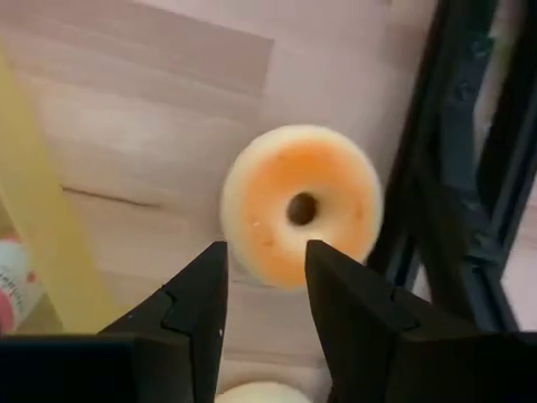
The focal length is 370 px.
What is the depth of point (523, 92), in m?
0.203
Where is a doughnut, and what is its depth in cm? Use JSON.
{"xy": [302, 194], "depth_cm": 18.8}
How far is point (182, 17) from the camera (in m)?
0.174
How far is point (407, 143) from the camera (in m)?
0.199
